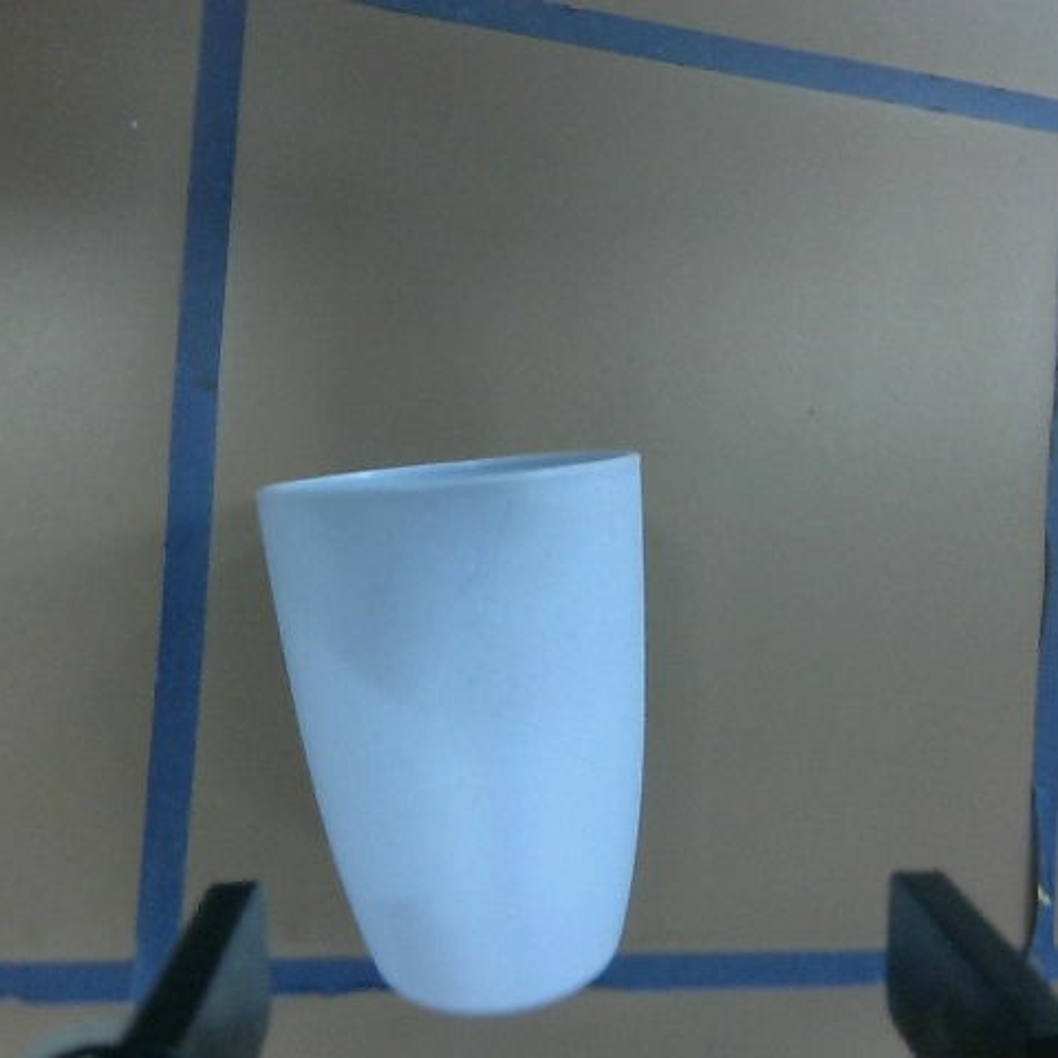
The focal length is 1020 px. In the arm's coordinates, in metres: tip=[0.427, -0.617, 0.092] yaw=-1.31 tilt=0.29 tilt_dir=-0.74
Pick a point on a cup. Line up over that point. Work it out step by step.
Cup: at (457, 600)
Where the gripper would land: (510, 844)
Offset right in the picture ≈ -0.012 m
Offset up in the picture ≈ 0.047 m
Picture right, in the arm's axes = (cos(yaw), sin(yaw)) = (cos(-1.31), sin(-1.31)) = (0.258, -0.966)
Picture up, in the arm's axes = (-sin(yaw), cos(yaw)) = (0.966, 0.258)
Move = offset right × picture right + offset up × picture up = -0.012 × (0.258, -0.966) + 0.047 × (0.966, 0.258) = (0.042, 0.024) m
Goal = tip + move = (0.427, -0.617) + (0.042, 0.024) = (0.469, -0.593) m
Distance to move = √(0.042² + 0.024²) = 0.048 m
Lined up to begin with (within 0.02 m)? 0.048 ≥ 0.02, so no
